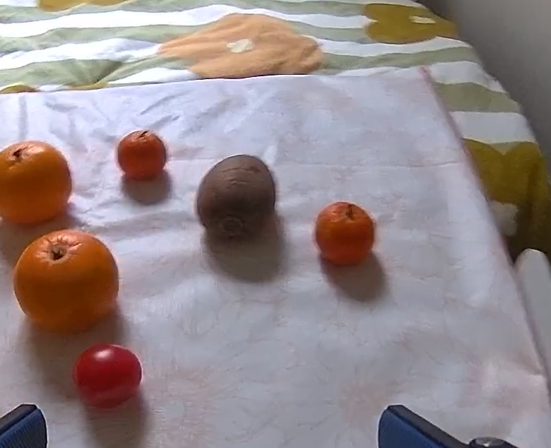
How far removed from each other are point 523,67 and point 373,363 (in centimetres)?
98.3

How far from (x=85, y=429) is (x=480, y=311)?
23.1 centimetres

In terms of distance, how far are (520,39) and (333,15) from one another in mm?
413

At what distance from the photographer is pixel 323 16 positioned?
105.1cm

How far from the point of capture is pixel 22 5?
41.23 inches

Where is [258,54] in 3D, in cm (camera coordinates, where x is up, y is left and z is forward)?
(30.0, 2.5, 89.5)

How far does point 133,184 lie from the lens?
0.36m

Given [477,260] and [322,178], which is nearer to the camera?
[477,260]

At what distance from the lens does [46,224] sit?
327mm

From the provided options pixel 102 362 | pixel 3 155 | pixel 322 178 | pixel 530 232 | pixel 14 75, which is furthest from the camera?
pixel 14 75

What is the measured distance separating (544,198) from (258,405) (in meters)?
0.59

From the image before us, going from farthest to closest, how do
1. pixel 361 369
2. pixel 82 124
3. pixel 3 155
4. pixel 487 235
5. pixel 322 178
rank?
pixel 82 124, pixel 322 178, pixel 487 235, pixel 3 155, pixel 361 369

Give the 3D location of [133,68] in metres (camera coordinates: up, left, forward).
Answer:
(0.274, 0.237, 0.861)

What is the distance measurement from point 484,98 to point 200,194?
0.63m

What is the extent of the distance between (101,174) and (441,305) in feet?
0.82

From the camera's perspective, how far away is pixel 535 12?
3.072ft

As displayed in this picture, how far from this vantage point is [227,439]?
0.23 meters

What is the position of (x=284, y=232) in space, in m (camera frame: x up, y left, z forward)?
(-0.005, -0.006, 0.338)

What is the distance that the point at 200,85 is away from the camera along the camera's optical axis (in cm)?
46.4

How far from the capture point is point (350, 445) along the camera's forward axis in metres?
0.24

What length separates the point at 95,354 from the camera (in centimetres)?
23.7

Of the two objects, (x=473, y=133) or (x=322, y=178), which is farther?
(x=473, y=133)

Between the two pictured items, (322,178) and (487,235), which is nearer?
(487,235)
